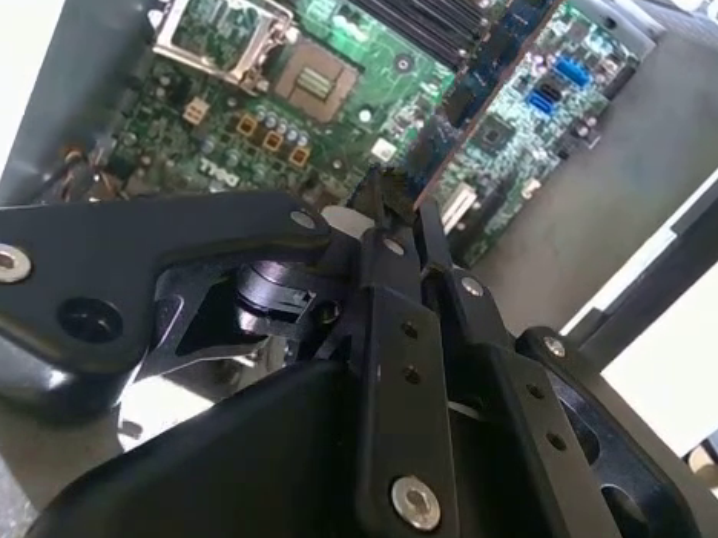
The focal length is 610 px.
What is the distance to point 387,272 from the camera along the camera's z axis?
0.365ft

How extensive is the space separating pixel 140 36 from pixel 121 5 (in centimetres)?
6.4

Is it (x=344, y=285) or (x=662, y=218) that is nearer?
(x=344, y=285)

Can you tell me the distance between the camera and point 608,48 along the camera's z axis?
0.339 m

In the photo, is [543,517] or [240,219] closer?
[543,517]

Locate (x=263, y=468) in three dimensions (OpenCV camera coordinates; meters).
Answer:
(-0.011, 0.022, 0.069)

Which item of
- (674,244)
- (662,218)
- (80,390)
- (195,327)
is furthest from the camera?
(662,218)

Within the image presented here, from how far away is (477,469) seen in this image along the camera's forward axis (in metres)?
0.082

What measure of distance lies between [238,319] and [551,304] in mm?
254

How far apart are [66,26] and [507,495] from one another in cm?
22.3

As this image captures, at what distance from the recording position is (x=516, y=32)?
0.140 m

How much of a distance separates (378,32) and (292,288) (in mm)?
276

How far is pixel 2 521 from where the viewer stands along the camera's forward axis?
6.5cm

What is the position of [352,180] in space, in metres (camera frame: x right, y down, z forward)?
(-0.004, -0.058, 0.393)

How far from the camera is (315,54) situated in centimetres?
34.7

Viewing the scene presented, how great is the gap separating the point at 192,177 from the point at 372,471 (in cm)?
35.4

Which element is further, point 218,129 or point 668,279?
point 218,129

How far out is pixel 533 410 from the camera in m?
0.085

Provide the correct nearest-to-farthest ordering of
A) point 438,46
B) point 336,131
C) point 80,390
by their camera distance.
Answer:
point 80,390 → point 438,46 → point 336,131

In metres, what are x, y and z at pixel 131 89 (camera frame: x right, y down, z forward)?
(-0.137, -0.108, 0.364)

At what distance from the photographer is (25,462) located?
63 millimetres

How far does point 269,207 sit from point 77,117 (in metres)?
0.239

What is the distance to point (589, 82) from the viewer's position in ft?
1.163
